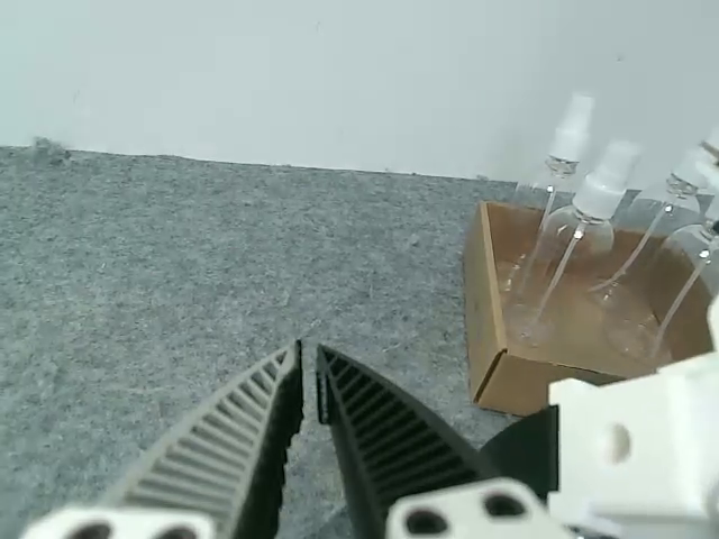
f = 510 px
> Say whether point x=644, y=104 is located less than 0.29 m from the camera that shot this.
no
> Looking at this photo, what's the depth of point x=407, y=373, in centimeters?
roughly 40.1 cm
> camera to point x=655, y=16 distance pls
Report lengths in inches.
roughly 20.6 in
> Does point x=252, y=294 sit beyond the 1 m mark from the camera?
no
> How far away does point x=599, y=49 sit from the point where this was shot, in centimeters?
roughly 54.7 cm
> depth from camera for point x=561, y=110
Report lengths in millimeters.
roughly 599 mm
